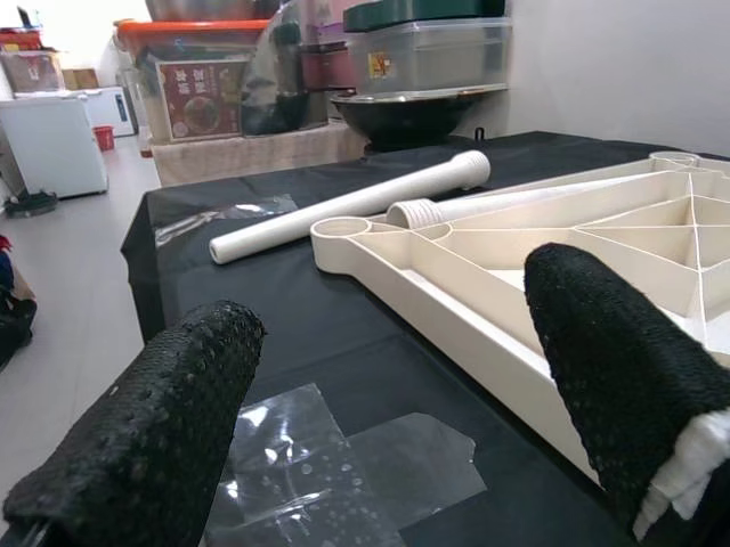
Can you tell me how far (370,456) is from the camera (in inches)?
8.83

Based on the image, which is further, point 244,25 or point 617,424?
point 244,25

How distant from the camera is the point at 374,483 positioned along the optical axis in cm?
20.9

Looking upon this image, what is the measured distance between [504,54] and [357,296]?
970 mm

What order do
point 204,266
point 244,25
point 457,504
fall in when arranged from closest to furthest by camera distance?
point 457,504
point 204,266
point 244,25

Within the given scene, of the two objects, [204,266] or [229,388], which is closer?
[229,388]

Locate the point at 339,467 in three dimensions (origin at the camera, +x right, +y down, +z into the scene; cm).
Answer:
(-1.4, 9.3, 21.9)

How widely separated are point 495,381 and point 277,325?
0.16 meters

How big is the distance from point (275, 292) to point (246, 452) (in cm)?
17.6

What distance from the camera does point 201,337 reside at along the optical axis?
78mm

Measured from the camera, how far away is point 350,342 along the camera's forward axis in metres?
0.32

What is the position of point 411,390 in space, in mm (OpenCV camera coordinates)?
(24, 69, 267)

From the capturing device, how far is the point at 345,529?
0.19 meters

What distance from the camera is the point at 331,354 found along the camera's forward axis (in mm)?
303

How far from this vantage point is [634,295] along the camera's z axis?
0.08 meters

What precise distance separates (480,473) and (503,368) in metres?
0.06

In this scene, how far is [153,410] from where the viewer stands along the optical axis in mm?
63

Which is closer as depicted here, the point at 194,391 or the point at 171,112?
the point at 194,391

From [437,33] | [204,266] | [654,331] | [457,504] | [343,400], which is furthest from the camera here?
[437,33]

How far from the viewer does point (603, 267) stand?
0.280 ft

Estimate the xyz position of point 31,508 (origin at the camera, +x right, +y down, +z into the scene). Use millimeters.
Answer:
(-38, 27, 52)

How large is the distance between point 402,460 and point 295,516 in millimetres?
55

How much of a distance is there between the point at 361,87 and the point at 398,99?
22.9 centimetres
